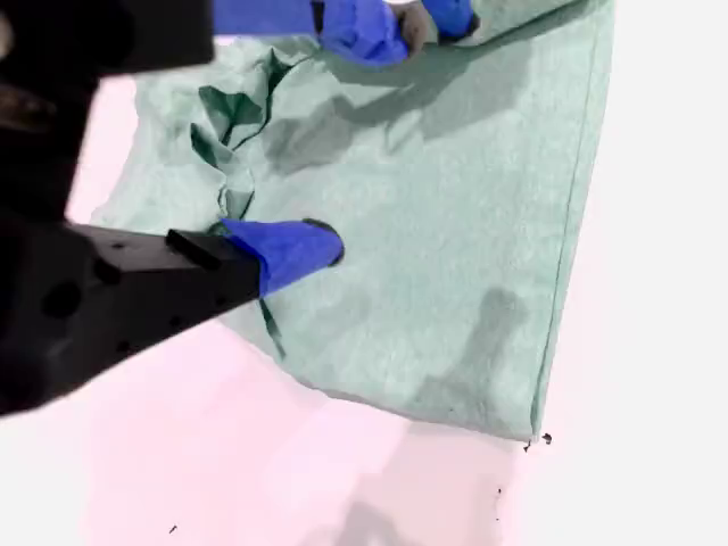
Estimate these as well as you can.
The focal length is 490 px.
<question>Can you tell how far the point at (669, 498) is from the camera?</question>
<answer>0.133 m</answer>
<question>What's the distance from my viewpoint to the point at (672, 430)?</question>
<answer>0.136 m</answer>
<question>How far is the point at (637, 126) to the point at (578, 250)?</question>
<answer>0.050 m</answer>
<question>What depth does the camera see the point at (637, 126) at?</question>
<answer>0.159 m</answer>
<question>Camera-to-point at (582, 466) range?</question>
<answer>0.146 m</answer>
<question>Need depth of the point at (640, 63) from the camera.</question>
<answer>0.163 m</answer>
